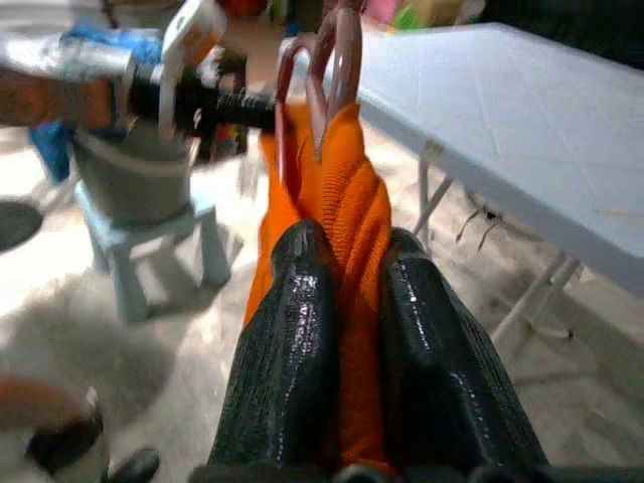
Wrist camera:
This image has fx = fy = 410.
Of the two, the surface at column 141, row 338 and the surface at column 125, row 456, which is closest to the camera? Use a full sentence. Weighing the surface at column 141, row 338 against the surface at column 125, row 456 for camera distance, the nearer is the surface at column 125, row 456.
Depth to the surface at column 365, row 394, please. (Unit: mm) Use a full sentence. The surface at column 365, row 394 lies at roughly 66 mm from the camera.
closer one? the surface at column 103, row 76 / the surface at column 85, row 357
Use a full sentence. Weighing the surface at column 103, row 76 against the surface at column 85, row 357 for camera distance, the nearer is the surface at column 103, row 76.
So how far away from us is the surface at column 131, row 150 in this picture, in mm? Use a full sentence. Looking through the camera, the surface at column 131, row 150 is about 865 mm away.
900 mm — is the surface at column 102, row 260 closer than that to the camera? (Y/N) N
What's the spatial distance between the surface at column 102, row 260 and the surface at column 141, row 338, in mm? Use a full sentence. Measured point to point, the surface at column 102, row 260 and the surface at column 141, row 338 are 287 mm apart.
